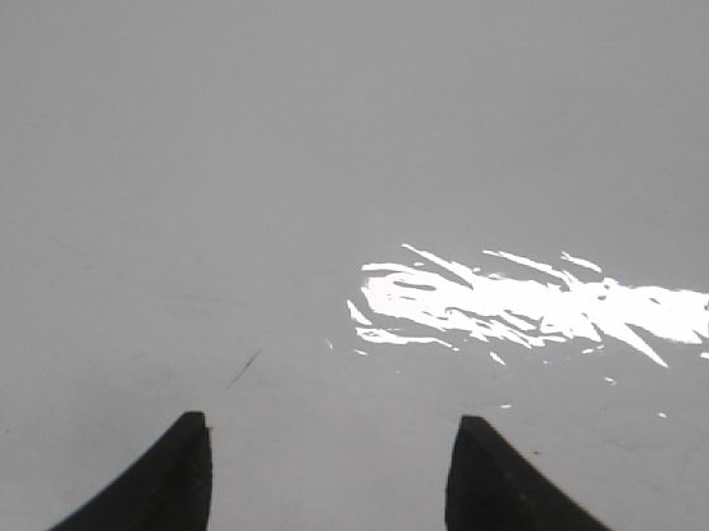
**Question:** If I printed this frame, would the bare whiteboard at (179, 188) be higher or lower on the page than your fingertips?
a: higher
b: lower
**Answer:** a

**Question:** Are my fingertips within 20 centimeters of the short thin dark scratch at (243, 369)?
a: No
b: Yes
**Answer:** b

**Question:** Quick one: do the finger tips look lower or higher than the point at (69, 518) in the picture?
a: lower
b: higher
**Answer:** b

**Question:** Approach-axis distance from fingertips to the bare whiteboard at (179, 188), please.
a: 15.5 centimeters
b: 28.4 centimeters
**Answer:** a

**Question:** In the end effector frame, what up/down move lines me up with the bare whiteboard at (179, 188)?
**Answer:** up: 1.7 centimeters

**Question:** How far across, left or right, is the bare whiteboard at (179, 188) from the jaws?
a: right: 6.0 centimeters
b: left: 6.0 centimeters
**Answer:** b

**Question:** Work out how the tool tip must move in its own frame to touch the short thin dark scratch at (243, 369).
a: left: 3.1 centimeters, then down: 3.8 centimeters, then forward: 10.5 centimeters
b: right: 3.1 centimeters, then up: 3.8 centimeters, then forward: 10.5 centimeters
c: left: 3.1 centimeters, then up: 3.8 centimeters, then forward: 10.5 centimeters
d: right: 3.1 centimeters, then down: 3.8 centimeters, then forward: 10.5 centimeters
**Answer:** a

